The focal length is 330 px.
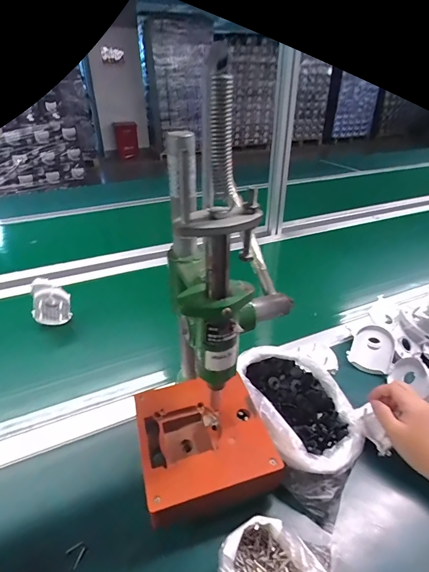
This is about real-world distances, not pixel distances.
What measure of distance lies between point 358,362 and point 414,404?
0.475ft

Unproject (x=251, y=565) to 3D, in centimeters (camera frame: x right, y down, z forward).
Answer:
(3.5, 26.7, 31.7)

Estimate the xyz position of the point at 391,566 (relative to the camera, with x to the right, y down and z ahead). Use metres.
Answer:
(0.187, 0.298, 0.352)

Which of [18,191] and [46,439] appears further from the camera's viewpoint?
[18,191]

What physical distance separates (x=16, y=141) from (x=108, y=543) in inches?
82.07

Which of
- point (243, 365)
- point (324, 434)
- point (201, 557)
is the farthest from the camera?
point (243, 365)

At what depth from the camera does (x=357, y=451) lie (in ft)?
1.395

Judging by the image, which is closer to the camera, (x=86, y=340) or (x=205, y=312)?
(x=205, y=312)

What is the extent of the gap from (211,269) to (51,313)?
1.643ft

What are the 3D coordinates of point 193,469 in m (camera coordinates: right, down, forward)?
(-0.024, 0.204, 0.370)

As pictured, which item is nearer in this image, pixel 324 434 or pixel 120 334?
pixel 324 434

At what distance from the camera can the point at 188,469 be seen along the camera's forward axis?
37.0cm

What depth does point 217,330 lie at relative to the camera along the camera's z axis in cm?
30.4

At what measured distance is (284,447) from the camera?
15.81 inches

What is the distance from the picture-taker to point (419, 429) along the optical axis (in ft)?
1.342

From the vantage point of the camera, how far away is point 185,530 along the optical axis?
0.380 m

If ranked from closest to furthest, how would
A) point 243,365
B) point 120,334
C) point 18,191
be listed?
1. point 243,365
2. point 120,334
3. point 18,191

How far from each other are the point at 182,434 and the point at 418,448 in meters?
0.292

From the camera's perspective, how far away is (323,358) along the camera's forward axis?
569 mm

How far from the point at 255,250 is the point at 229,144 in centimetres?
17.7

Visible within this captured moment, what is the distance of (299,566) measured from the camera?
31.0 cm

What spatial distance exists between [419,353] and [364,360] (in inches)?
3.55

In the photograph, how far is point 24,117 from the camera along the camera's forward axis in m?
1.839
